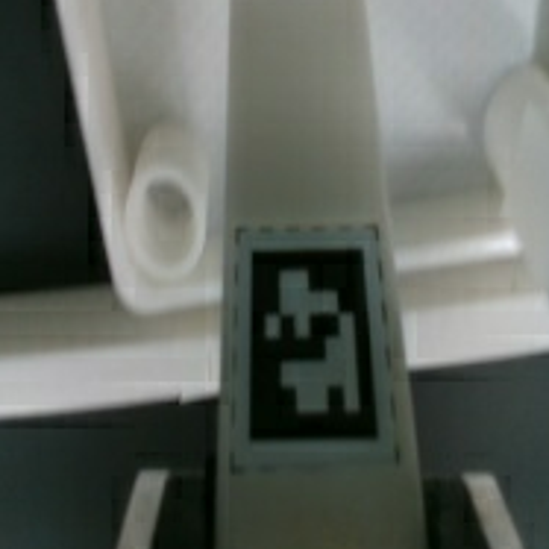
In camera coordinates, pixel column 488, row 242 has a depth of twenty-two centimetres.
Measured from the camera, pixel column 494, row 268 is twenty-two centimetres away.
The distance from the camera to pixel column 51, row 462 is twenty-seven centimetres.
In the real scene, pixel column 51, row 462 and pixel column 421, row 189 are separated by twenty-two centimetres, point to point.
